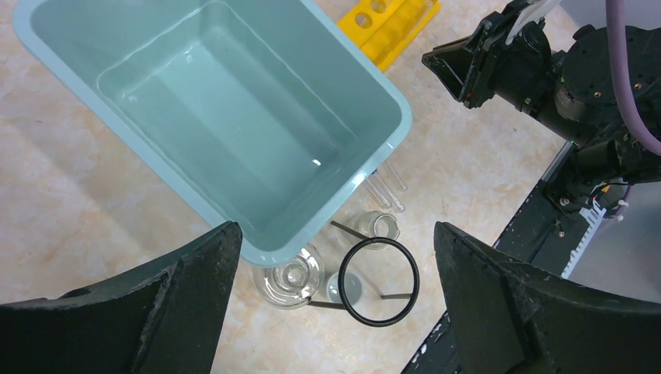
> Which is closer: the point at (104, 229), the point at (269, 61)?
The point at (104, 229), by the look of it.
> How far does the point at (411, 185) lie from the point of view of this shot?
48.2 cm, roughly.
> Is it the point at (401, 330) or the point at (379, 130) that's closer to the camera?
The point at (379, 130) sits closer.
